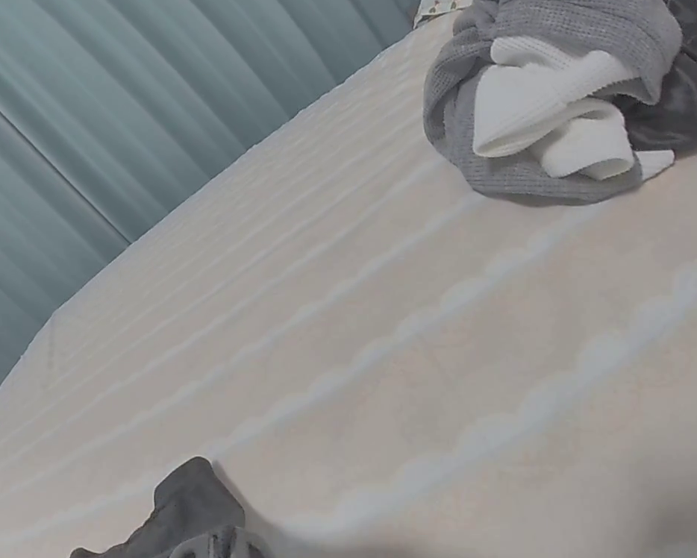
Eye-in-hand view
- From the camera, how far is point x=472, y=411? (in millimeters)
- 162mm
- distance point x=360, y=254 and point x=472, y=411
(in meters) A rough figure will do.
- 0.17m
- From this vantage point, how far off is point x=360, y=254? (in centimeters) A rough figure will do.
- 31cm
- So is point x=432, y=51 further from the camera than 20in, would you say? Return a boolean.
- true
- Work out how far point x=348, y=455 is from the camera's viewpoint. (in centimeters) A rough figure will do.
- 17cm
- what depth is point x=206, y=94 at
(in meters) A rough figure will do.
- 1.24m
